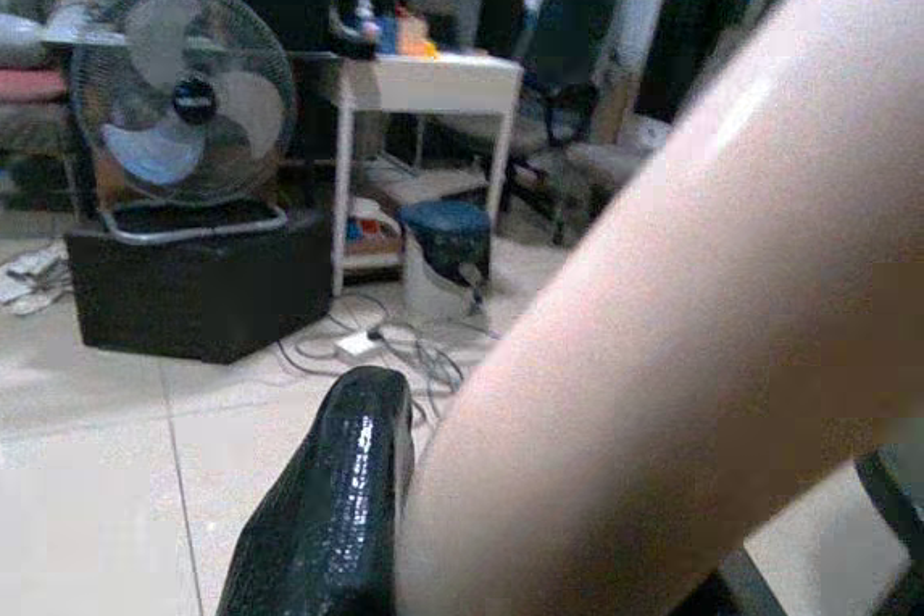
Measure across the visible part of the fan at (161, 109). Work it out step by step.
Actual size ~ 39.8 cm
Endpoints: (77, 119), (294, 95)
Size in pixels = sqrt((294 - 77)**2 + (119 - 95)**2) = 218 px
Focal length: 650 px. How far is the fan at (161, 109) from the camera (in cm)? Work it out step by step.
Distance = focal length * actual size / size in pixels = 650 * 39.8 / 218 = 118.7 cm
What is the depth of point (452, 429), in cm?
6.5
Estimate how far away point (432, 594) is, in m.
0.062
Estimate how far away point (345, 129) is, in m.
1.463
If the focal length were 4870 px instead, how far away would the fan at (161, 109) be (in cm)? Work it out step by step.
Distance = focal length * actual size / size in pixels = 4870 * 39.8 / 218 = 889.1 cm
